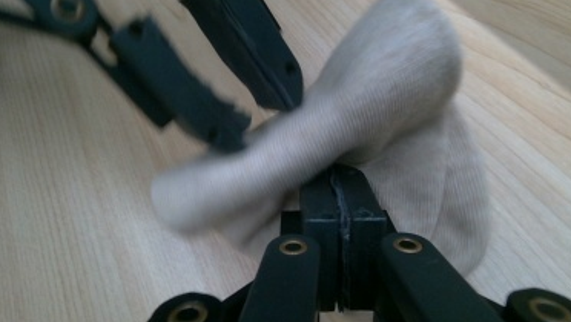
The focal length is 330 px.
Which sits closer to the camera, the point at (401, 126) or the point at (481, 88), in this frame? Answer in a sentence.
The point at (401, 126) is closer to the camera.
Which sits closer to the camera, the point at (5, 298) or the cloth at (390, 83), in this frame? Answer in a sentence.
The cloth at (390, 83) is closer to the camera.
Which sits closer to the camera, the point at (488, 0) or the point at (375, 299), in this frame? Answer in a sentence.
The point at (375, 299) is closer to the camera.
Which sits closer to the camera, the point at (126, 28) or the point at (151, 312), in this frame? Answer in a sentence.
The point at (126, 28) is closer to the camera.
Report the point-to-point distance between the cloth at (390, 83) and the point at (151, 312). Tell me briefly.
Around 10.5cm, point to point.
